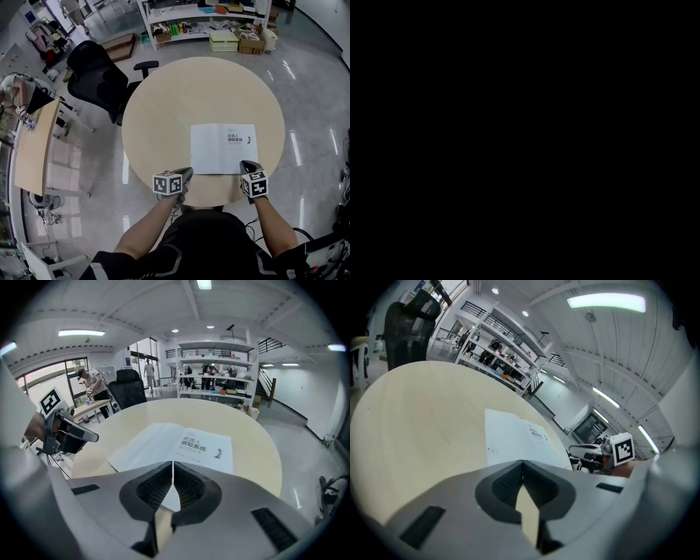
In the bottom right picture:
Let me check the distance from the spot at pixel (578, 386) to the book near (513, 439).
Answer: Straight-line distance, the spot at pixel (578, 386) to the book near (513, 439): 546.1 centimeters.
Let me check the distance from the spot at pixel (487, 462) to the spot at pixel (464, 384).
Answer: Straight-line distance, the spot at pixel (487, 462) to the spot at pixel (464, 384): 36.7 centimeters.
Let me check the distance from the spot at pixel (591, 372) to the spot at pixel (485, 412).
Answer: Straight-line distance, the spot at pixel (591, 372) to the spot at pixel (485, 412): 395.0 centimeters.
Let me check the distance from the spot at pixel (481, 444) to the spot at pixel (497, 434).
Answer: Straight-line distance, the spot at pixel (481, 444) to the spot at pixel (497, 434): 6.3 centimeters.
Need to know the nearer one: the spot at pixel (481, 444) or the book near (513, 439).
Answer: Of the spot at pixel (481, 444) and the book near (513, 439), the shallower in depth is the spot at pixel (481, 444).
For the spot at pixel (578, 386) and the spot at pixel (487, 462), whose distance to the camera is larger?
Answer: Between the spot at pixel (578, 386) and the spot at pixel (487, 462), the greater distance from the camera belongs to the spot at pixel (578, 386).
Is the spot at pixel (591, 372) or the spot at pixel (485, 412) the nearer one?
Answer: Comparing how far the spot at pixel (591, 372) and the spot at pixel (485, 412) are from the camera, the nearer is the spot at pixel (485, 412).
